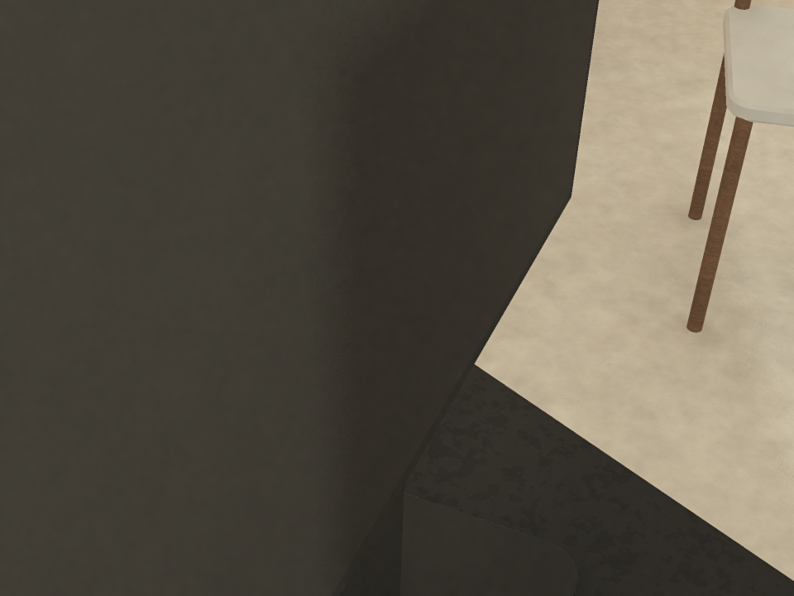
What's the depth to the spot at pixel (34, 217)?
A) 10.8 cm
B) 21.7 cm
C) 43.7 cm
B
Which of the two, the spot at pixel (584, 142) or the spot at pixel (92, 516), is further from the camera?
A) the spot at pixel (584, 142)
B) the spot at pixel (92, 516)
A
Is it more than 40 cm from the camera to the spot at pixel (540, 567)?
A) No
B) Yes
B
